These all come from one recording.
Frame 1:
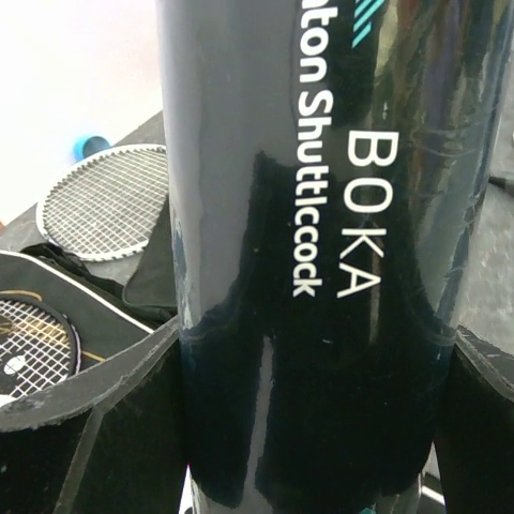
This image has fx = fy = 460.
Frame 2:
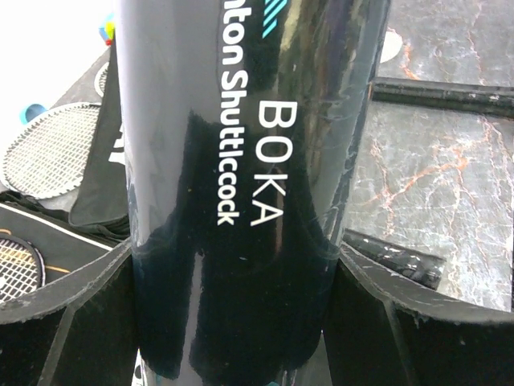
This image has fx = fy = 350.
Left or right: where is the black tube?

Right.

